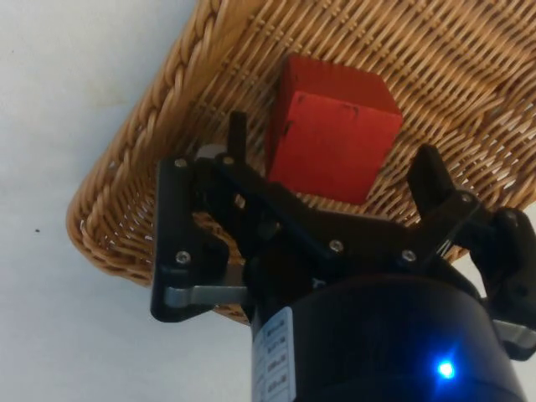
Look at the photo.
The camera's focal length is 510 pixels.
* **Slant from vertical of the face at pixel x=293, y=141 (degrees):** 88
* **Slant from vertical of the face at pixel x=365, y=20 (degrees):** 86
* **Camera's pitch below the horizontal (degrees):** 52
